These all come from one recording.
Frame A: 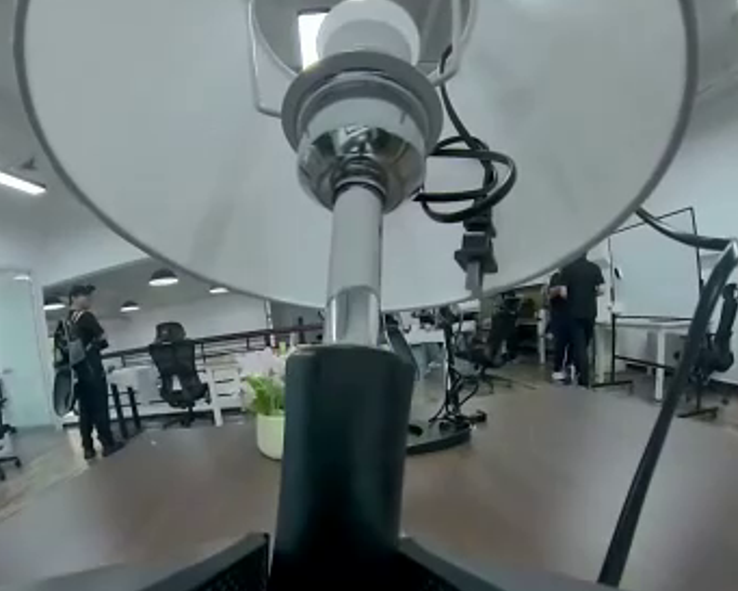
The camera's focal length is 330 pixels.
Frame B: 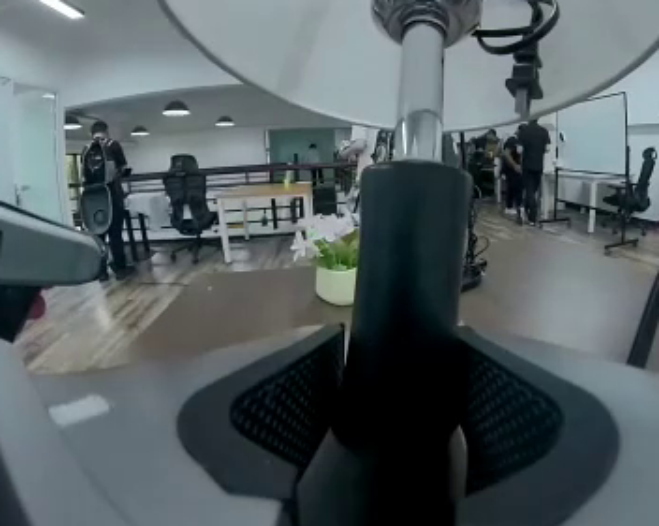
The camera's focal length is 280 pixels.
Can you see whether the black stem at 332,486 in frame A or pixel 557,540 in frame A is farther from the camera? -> pixel 557,540 in frame A
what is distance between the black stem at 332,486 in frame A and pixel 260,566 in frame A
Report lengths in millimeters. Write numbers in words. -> thirty-nine millimetres
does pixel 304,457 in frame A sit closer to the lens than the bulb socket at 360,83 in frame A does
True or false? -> true
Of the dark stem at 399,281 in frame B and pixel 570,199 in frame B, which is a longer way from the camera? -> pixel 570,199 in frame B
